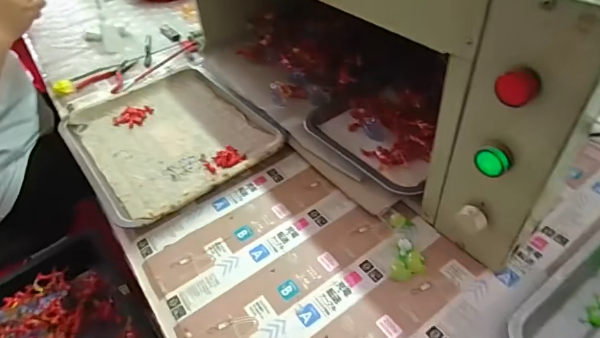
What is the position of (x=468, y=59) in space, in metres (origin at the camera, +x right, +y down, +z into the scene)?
(0.139, -0.090, 0.330)

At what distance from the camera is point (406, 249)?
44.8cm

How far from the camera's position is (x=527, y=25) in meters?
0.276

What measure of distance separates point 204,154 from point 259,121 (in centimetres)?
10.0

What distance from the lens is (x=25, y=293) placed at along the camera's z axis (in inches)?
27.25

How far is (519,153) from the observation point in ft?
1.098

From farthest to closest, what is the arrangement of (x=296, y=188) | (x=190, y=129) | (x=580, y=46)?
(x=190, y=129) → (x=296, y=188) → (x=580, y=46)

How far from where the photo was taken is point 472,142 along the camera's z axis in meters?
0.368

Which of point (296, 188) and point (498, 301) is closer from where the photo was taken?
point (498, 301)

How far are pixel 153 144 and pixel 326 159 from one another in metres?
0.282

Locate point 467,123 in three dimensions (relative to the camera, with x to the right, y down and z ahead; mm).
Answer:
(151, -41, 363)

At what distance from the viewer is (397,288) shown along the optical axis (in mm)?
425

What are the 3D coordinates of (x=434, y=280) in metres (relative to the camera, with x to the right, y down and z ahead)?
(0.144, 0.119, 0.429)

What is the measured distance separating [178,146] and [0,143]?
0.442 metres

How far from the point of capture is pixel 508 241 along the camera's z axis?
39.0cm

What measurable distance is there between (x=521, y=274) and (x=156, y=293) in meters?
0.394

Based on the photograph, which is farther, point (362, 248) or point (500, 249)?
point (362, 248)

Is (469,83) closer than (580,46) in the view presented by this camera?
No

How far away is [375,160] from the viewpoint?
0.532 meters

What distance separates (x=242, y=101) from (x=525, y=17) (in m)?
0.468

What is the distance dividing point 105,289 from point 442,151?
0.621 m

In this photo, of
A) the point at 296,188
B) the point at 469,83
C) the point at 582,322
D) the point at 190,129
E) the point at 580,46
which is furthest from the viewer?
the point at 190,129

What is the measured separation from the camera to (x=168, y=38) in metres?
0.903
